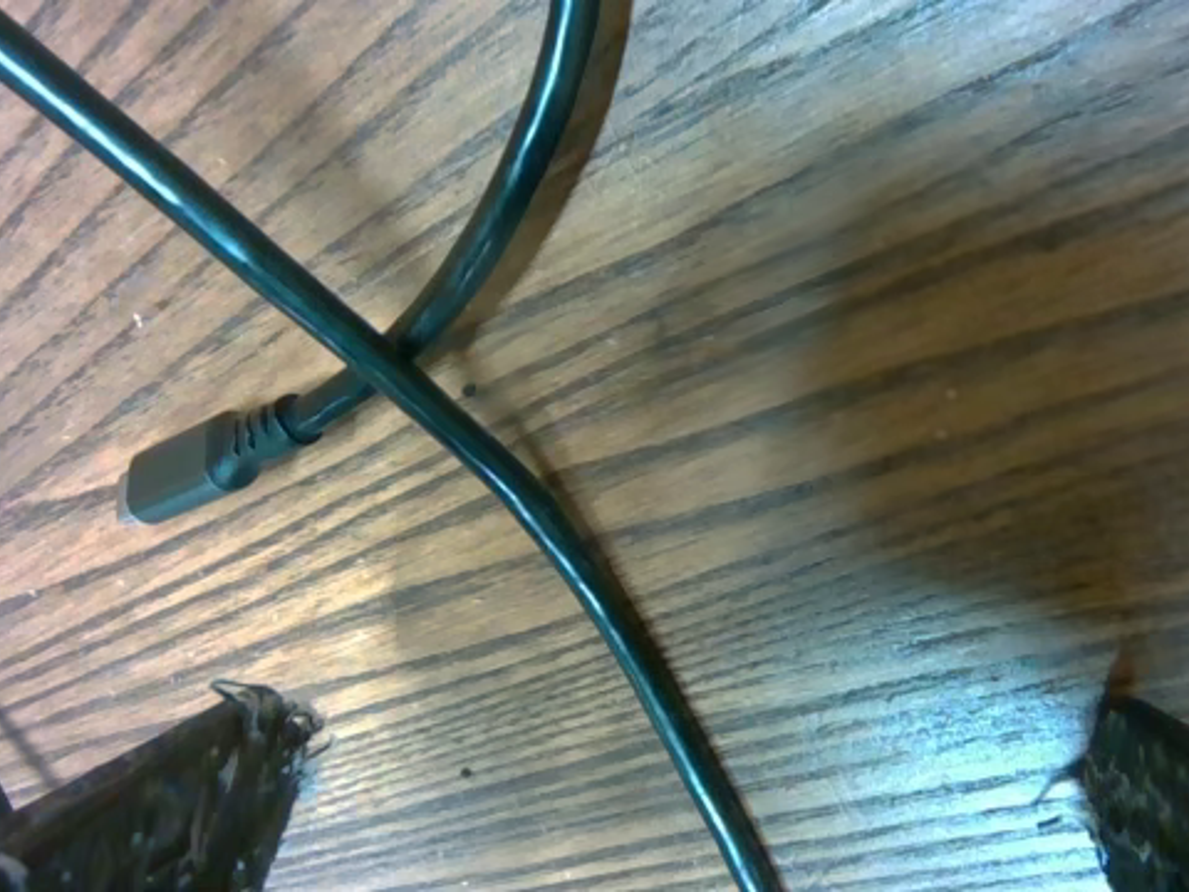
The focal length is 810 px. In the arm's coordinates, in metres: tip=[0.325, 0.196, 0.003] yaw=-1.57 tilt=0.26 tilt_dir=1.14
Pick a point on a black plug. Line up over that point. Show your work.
Black plug: pixel (199, 467)
Spot straight below the gripper: (729, 672)
Error right in the image: about -0.072 m
Error up in the image: about 0.026 m
Image right, in the arm's axes = (cos(yaw), sin(yaw)) = (cos(-1.57), sin(-1.57)) = (0.001, -1.000)
Image up, in the arm's axes = (-sin(yaw), cos(yaw)) = (1.000, 0.001)
Move = error right * image right + error up * image up = -0.072 * (0.001, -1.000) + 0.026 * (1.000, 0.001) = (0.026, 0.072) m
Goal = tip + move = (0.325, 0.196) + (0.026, 0.072) = (0.351, 0.268) m
Length of the move = sqrt(0.026^2 + 0.072^2) = 0.077 m
Lined up to begin with (within 0.02 m)? 0.077 >= 0.02, so no
